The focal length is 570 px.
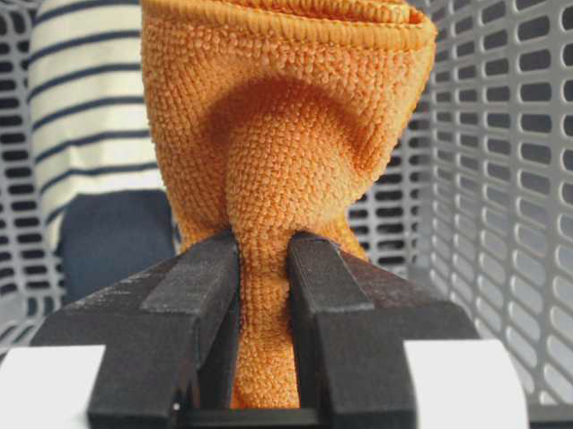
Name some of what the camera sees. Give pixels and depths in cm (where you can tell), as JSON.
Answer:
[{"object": "navy-and-cream striped slipper", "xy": [88, 108], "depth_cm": 34.9}, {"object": "orange cloth", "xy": [278, 135]}]

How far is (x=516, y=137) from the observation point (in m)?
0.314

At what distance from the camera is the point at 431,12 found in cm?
41.5

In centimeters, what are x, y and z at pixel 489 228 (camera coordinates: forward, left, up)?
(34.9, -12.3, -0.8)

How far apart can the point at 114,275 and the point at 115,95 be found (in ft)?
0.392

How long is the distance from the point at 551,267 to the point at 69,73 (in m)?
0.298

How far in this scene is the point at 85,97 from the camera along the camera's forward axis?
13.73 inches

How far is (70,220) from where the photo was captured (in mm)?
373

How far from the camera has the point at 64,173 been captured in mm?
353

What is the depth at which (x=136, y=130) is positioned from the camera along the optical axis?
0.350m

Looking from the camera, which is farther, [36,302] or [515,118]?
[36,302]

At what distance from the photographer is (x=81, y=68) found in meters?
0.348

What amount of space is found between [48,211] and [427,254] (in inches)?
11.01

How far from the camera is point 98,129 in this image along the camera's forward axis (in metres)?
0.348

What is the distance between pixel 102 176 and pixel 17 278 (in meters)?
0.155

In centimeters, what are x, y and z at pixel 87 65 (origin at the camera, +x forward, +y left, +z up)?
(34.8, 12.2, 9.1)
